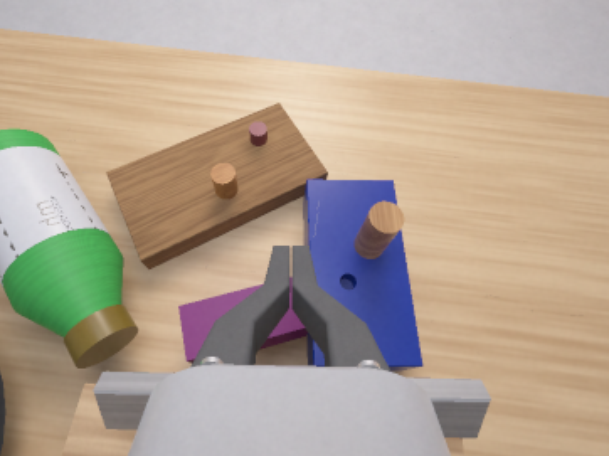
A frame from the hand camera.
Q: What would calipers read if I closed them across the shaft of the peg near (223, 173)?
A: Approximately 0.6 inches.
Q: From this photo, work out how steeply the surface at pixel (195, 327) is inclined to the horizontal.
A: Approximately 0°.
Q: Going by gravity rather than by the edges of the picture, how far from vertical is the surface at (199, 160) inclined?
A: Approximately 90°.
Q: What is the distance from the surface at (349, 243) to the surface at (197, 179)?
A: Approximately 4.0 inches.
